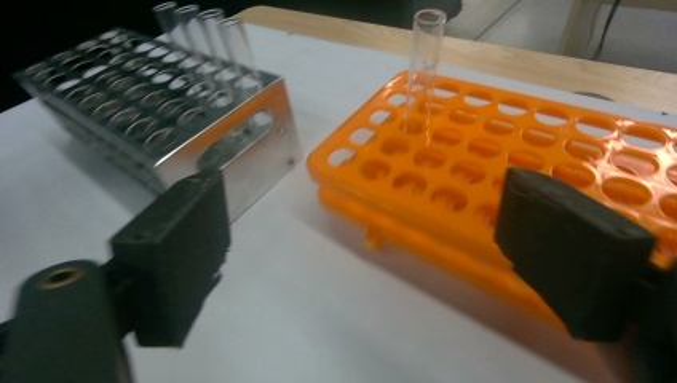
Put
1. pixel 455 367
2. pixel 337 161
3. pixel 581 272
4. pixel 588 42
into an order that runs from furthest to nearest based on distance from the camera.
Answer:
pixel 588 42 → pixel 337 161 → pixel 455 367 → pixel 581 272

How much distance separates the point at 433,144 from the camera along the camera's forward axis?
0.203 metres

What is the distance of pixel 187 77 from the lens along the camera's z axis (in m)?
0.252

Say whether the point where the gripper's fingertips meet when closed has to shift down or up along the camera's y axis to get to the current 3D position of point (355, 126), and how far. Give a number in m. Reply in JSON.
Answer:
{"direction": "up", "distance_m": 0.048}

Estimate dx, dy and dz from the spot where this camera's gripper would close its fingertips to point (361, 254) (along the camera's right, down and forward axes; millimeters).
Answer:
(6, 33, 104)

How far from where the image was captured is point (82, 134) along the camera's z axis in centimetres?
29.1

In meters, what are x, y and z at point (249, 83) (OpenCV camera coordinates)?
(-0.059, -0.072, 0.231)

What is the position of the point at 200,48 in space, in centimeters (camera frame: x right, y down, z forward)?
(-9.7, -10.1, 24.4)

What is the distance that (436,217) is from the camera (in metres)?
0.167

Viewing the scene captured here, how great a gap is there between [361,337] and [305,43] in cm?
36.6

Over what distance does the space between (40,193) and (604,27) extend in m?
1.580

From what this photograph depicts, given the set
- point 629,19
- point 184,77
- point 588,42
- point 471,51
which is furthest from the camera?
point 629,19

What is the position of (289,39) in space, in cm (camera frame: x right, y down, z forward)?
(-6.3, -19.7, 44.9)

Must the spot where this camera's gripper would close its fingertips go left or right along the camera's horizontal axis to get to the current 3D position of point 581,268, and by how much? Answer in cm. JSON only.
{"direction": "right", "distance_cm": 4.1}

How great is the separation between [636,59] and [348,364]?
1.930 metres

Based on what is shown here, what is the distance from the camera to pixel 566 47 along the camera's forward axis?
132.4cm

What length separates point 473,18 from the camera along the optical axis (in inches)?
78.54

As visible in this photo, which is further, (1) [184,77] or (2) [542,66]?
(2) [542,66]

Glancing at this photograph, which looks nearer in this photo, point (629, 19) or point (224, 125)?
point (224, 125)

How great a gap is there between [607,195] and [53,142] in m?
0.468

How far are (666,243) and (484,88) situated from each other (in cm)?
13.2

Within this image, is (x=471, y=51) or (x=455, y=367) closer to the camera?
(x=455, y=367)

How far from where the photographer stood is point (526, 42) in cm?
173.6

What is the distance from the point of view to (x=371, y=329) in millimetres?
184

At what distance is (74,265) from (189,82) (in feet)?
0.701

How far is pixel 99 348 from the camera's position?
46mm

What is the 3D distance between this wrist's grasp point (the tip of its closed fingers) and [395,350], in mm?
100
